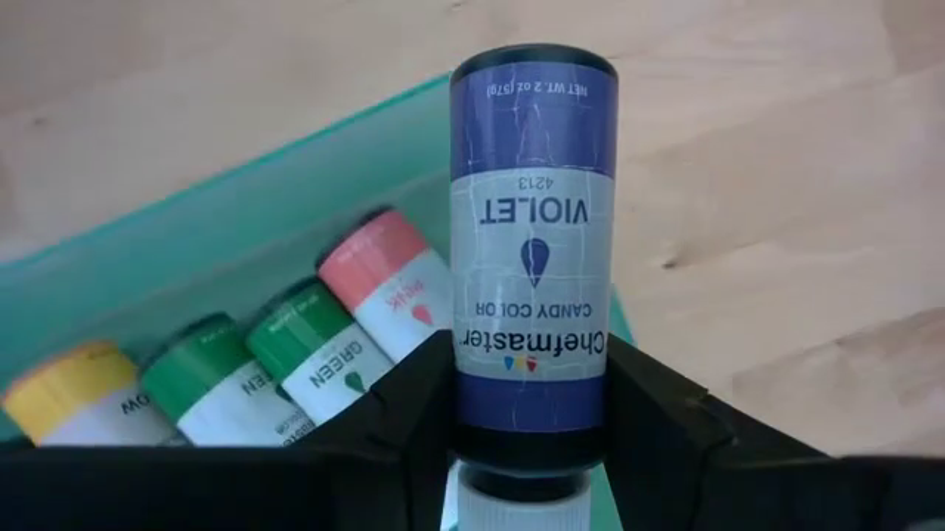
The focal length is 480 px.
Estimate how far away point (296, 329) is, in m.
0.159
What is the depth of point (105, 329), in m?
0.193
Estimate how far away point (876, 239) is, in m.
0.193
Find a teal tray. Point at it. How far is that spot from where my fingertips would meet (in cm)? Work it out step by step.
Where the fingertips would meet: at (521, 354), depth ≈ 11.0 cm
Teal tray: at (201, 252), depth ≈ 19.3 cm
Forward = object depth − fingertip depth = 19.3 − 11.0 = 8.3 cm
Right of the fingertips ≈ -12.2 cm
Down from the fingertips ≈ -2.6 cm
Straight-line distance = √(forward² + right² + down²) = √(8.3² + (-12.2)² + (-2.6)²) = 15.0 cm
